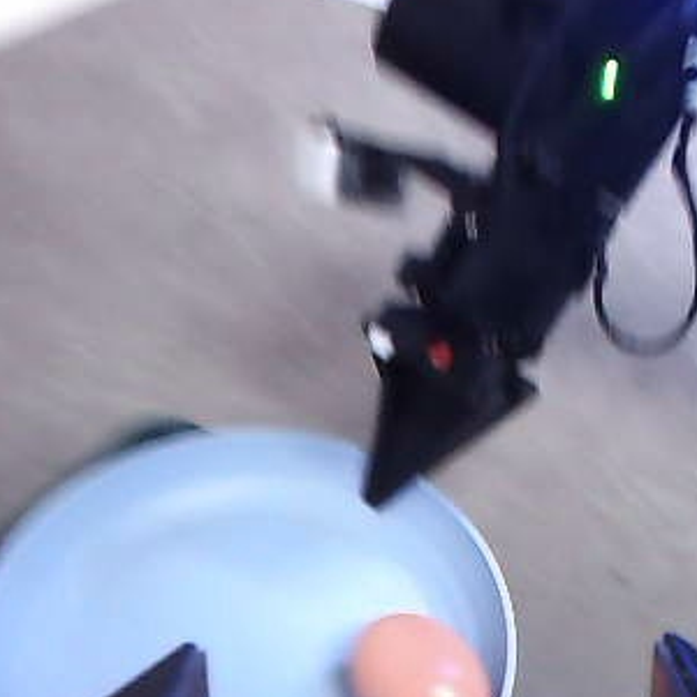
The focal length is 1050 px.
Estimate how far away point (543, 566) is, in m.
0.509
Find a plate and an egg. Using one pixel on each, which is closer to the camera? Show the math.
Plate: pixel (235, 543), depth ≈ 47.5 cm
Egg: pixel (420, 681), depth ≈ 40.0 cm
Depths: 40.0 < 47.5
Answer: egg
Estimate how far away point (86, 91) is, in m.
0.832
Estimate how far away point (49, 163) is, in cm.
74.9
